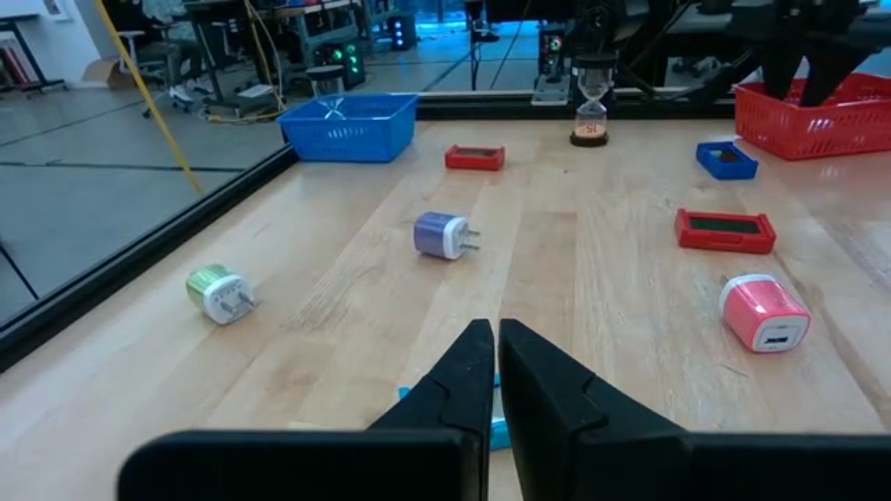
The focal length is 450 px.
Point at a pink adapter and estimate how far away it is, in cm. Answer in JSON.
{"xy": [766, 317], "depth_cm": 23.5}
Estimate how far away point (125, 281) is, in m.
0.36
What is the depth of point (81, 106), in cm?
480.8
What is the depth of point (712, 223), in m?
0.34
